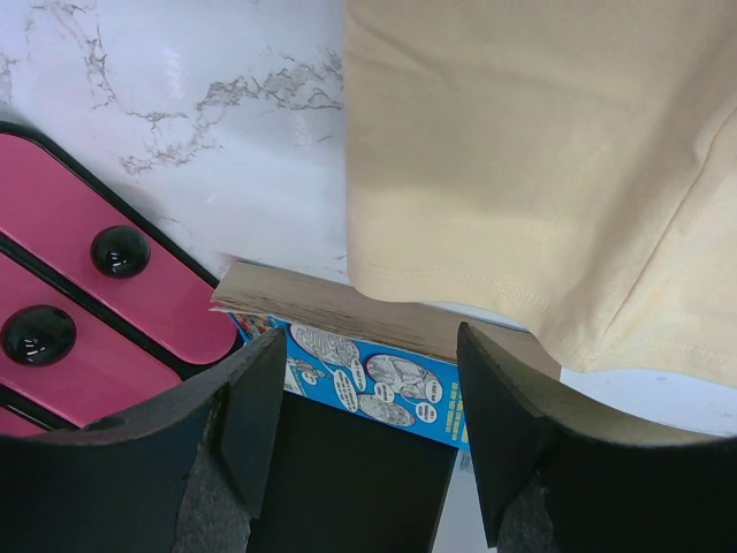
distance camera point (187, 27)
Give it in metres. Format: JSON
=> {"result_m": 0.172}
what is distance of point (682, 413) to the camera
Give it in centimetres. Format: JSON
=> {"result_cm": 23.9}
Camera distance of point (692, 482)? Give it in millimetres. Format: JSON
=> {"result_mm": 44}
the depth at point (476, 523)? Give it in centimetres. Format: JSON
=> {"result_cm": 30.3}
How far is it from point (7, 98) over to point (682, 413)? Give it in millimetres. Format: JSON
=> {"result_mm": 404}
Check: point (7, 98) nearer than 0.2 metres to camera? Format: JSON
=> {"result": false}
